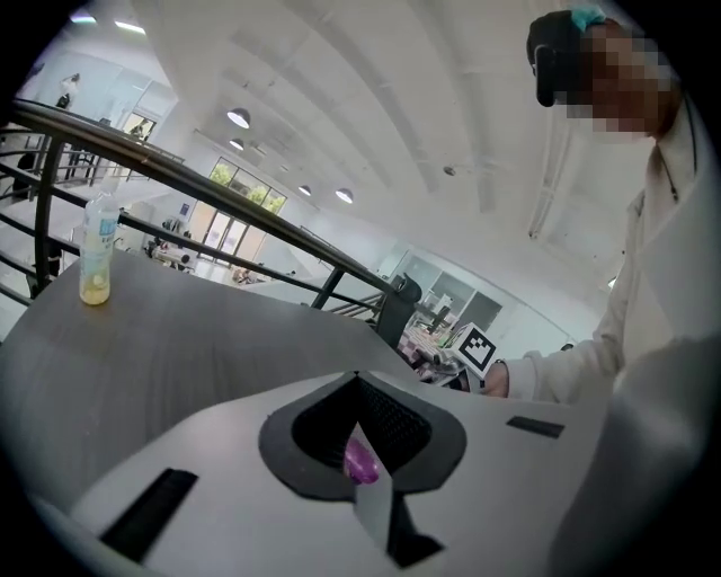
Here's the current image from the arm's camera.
The real-world distance between the point at 288,375 and the point at 329,230 is approximately 6358mm.
The z-distance from the camera to the point at 269,345 is 385mm.
Of the two, the point at 379,223 and the point at 329,230, the farther is the point at 329,230.
The distance from the camera to the point at 272,227 is 610mm.
In the real scene, the point at 320,232 and the point at 272,227 are separated by 6217mm, point to point.
The point at 241,296 lies at roughly 479mm from the camera.
In the depth comparison of the point at 320,232 and the point at 288,375, the closer one is the point at 288,375.
